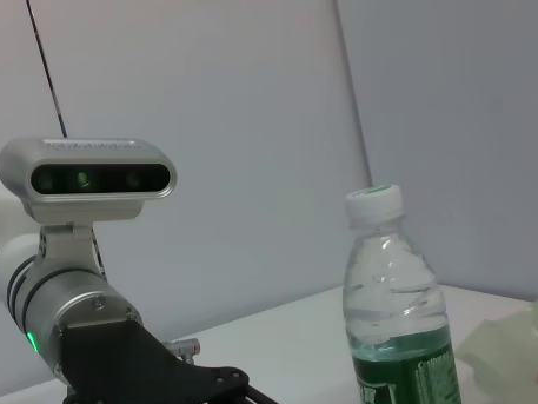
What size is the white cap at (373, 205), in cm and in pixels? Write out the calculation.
Physical span ≈ 3.1 cm
Opposite edges: (347, 210), (401, 200)
Apparent span = √((401 - 347)² + (210 - 200)²) = 55 px
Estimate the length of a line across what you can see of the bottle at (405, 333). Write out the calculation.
Physical span ≈ 5.7 cm
Opposite edges: (350, 343), (447, 327)
Apparent span = √((447 - 350)² + (343 - 327)²) = 98 px
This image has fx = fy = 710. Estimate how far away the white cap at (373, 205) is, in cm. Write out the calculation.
Distance = focal length · physical span / apparent span = 710 · 3.1 / 55 = 40.0 cm
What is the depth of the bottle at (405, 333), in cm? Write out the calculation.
Distance = focal length · physical span / apparent span = 710 · 5.7 / 98 = 41.3 cm
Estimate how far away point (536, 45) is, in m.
0.626
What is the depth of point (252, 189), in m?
0.886
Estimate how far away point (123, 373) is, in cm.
35.4
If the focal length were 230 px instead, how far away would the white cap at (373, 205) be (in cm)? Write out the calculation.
Distance = focal length · physical span / apparent span = 230 · 3.1 / 55 = 13.0 cm
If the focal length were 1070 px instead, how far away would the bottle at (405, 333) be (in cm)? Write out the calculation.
Distance = focal length · physical span / apparent span = 1070 · 5.7 / 98 = 62.2 cm
